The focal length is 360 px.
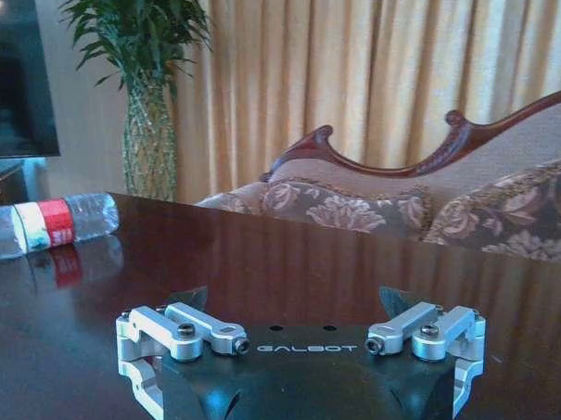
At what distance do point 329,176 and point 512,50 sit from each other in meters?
1.114

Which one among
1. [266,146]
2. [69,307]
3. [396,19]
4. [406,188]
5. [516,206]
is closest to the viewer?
[69,307]

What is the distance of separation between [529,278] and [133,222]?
551 millimetres

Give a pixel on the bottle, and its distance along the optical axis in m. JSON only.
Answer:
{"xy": [47, 224], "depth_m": 0.455}

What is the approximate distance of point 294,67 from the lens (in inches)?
89.81

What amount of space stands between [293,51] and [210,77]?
640mm

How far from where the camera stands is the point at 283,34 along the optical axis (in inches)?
89.02

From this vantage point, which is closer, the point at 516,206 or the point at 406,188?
the point at 516,206

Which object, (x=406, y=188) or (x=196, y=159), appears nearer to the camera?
(x=406, y=188)

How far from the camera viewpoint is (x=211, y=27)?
2443mm

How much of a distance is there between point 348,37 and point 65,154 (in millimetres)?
1934

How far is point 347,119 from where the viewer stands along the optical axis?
2227mm

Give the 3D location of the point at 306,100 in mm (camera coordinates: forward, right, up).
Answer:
(2308, 165, 696)

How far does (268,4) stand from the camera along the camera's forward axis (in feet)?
7.377

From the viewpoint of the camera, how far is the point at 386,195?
1.536m

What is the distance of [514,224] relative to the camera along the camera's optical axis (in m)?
1.219

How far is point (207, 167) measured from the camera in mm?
2739

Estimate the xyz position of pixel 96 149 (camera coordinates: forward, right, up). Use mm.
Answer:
(2605, -1331, 438)
